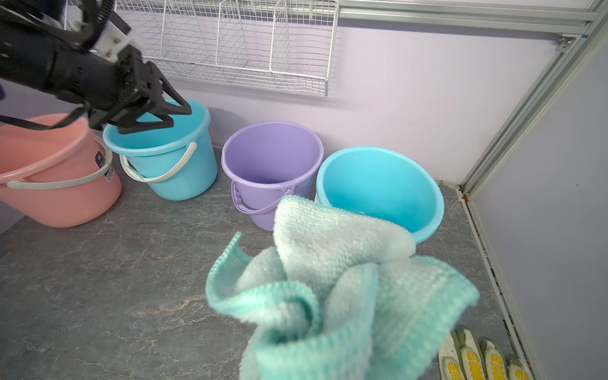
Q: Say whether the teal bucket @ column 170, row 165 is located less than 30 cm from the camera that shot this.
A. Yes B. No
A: B
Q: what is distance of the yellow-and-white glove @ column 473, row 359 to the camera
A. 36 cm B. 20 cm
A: A
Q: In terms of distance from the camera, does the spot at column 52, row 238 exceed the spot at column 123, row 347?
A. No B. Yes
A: B
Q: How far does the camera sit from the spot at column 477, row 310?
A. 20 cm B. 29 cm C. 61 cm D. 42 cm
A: D
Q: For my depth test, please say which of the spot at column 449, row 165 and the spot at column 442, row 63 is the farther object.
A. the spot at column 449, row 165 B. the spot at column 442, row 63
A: A
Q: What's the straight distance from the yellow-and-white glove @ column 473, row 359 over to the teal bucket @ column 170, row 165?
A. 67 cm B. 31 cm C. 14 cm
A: A
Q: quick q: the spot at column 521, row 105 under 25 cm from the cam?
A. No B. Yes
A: A
